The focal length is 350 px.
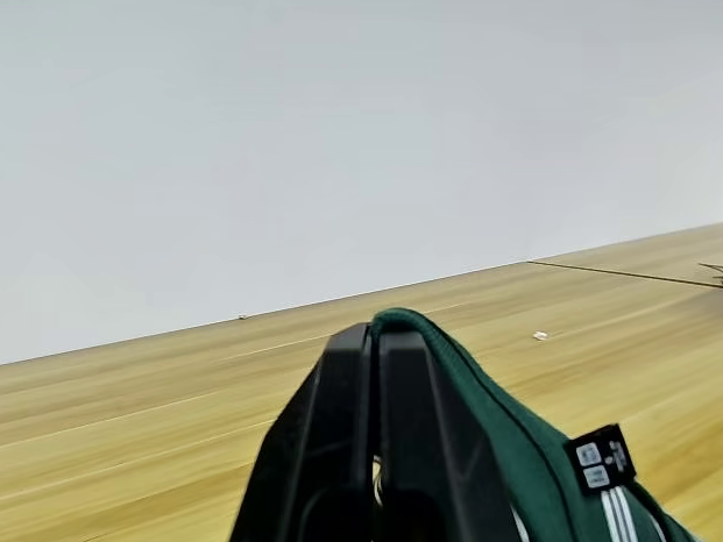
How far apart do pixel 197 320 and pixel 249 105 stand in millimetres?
451

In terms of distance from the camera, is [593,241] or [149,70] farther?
[593,241]

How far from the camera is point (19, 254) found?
2.070ft

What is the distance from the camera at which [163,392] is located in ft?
1.57

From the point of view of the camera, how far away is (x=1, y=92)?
58.5cm

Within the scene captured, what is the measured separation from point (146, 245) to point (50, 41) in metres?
0.36

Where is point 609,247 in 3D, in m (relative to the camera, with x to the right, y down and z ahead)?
(0.714, -0.067, 1.020)

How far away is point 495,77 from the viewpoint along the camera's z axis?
0.83 metres

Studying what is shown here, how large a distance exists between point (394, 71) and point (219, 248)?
52.6cm

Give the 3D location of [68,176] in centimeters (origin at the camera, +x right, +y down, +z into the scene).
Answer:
(-51.9, -16.7, 63.9)

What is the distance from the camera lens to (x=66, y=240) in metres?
0.65

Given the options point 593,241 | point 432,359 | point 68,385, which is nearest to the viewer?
point 432,359

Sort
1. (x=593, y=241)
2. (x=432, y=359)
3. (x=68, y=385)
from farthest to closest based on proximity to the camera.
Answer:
(x=593, y=241), (x=68, y=385), (x=432, y=359)

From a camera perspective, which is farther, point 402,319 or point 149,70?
point 149,70

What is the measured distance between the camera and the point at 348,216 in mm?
809

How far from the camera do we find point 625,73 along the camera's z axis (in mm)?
897

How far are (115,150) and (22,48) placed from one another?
7.68 inches

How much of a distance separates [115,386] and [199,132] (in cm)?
47.7

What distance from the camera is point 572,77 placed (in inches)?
34.18

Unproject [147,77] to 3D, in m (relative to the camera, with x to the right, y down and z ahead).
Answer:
(-0.381, -0.343, 0.655)

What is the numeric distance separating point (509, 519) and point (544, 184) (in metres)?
1.01

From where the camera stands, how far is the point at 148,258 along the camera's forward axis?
702 mm

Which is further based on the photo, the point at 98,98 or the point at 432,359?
the point at 98,98
